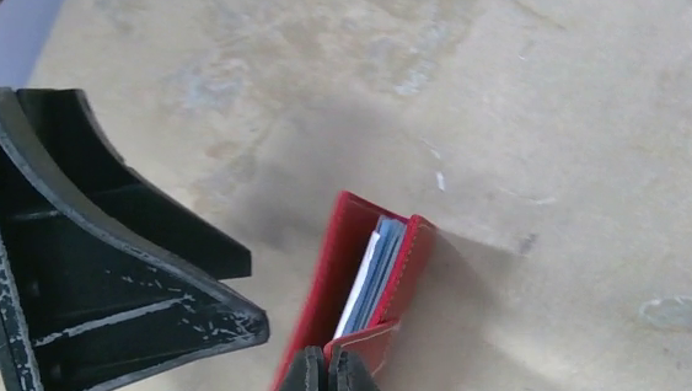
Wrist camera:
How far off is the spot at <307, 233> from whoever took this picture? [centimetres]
30.1cm
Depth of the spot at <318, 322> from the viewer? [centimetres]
24.0cm
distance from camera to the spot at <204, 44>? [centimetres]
38.2cm
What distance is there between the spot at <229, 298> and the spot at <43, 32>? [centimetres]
45.2cm
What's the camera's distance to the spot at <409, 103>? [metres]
0.287m
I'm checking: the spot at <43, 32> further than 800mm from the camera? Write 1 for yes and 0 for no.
0
